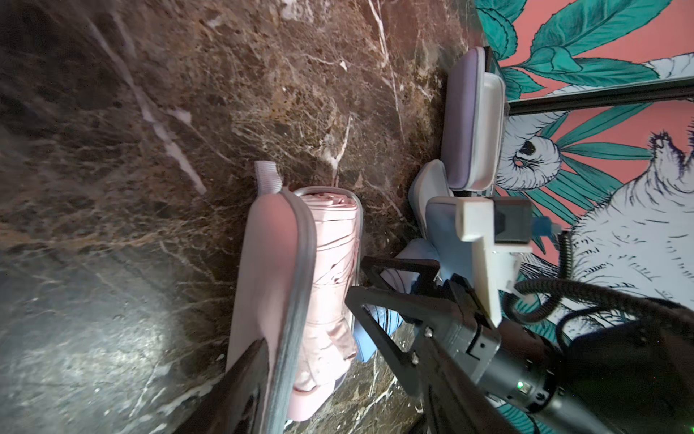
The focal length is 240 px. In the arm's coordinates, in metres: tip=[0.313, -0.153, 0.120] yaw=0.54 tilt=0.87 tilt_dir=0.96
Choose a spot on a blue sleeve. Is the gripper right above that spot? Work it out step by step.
Blue sleeve: at (439, 232)
Where the gripper would land: (227, 272)
Gap right in the picture ≈ 0.236 m
Gap up in the picture ≈ -0.007 m, after correcting for the viewing angle (in raw pixels, the point is above the landing spot)
Picture right, in the arm's axes = (cos(yaw), sin(yaw)) = (cos(0.54), sin(0.54)) = (0.858, 0.514)
Picture up, in the arm's axes = (-sin(yaw), cos(yaw)) = (-0.514, 0.858)
Move = gap right × picture right + gap up × picture up = 0.236 × (0.858, 0.514) + (-0.007) × (-0.514, 0.858) = (0.206, 0.115) m
New position = tip + move = (0.313, -0.153) + (0.206, 0.115) = (0.519, -0.038) m
Distance to move = √(0.206² + 0.115²) = 0.236 m
Lined up (within 0.02 m)? 0.236 ≥ 0.02, so no
